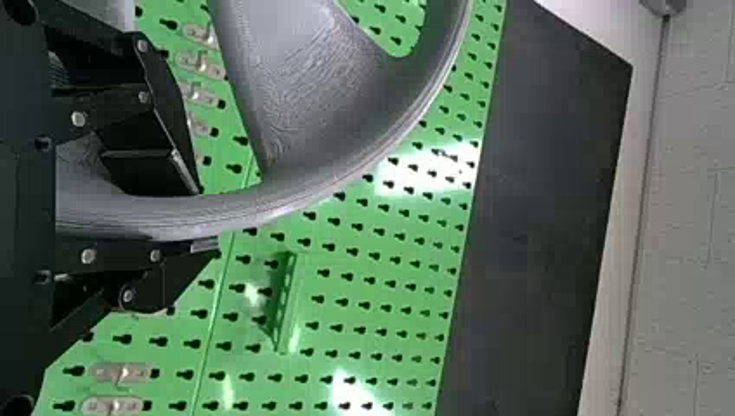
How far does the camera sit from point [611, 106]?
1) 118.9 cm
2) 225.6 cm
1)

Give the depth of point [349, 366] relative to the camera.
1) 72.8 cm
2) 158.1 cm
1)

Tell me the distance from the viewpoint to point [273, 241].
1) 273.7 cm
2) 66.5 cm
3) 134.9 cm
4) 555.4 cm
2)

